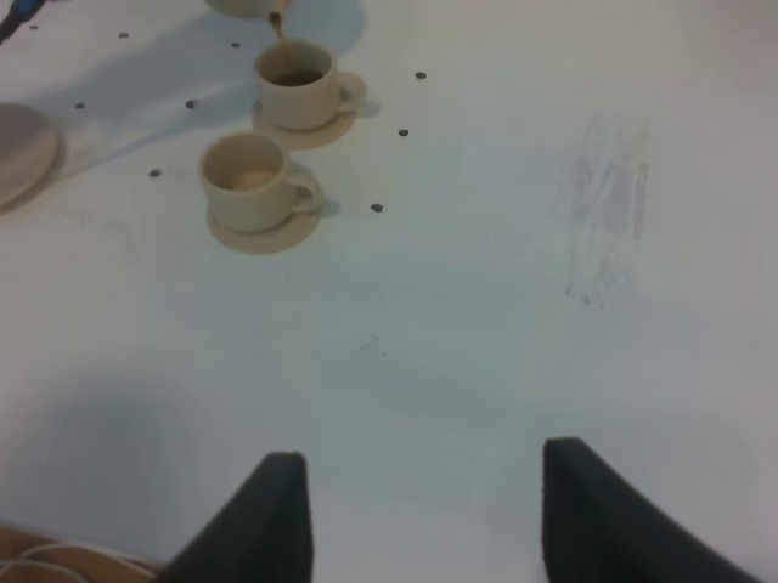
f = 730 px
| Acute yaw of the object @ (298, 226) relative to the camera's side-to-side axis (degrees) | 5 |
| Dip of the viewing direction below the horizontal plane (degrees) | 53 |
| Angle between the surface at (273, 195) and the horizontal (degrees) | 89 |
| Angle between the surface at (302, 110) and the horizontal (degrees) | 86 |
